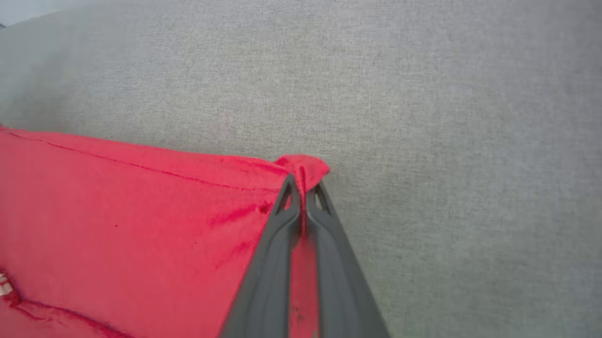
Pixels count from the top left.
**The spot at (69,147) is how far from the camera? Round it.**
Approximately 22 cm.

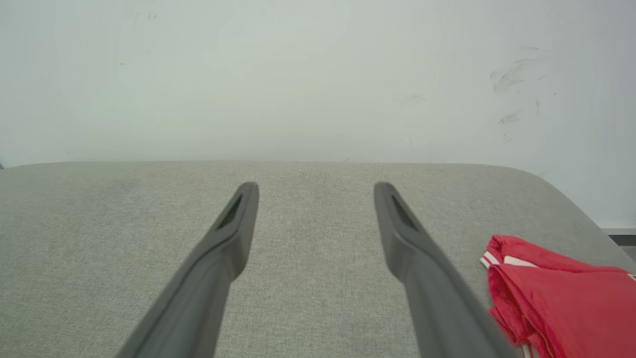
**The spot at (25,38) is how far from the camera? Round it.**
Approximately 62 cm.

